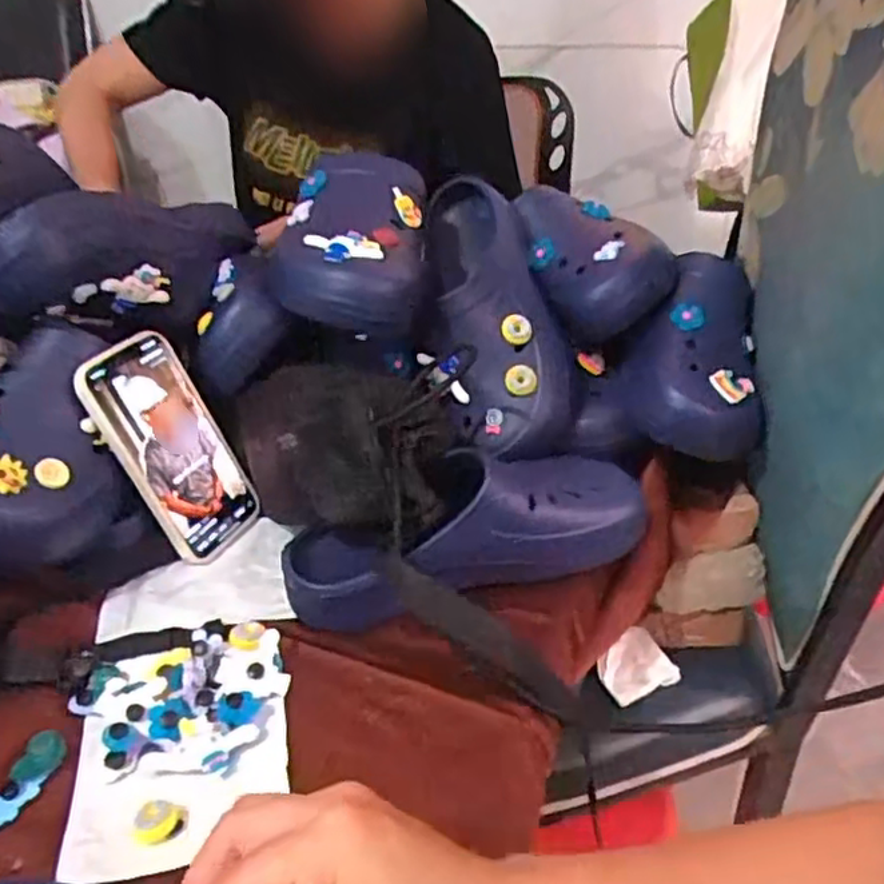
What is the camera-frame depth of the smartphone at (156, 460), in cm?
59.8
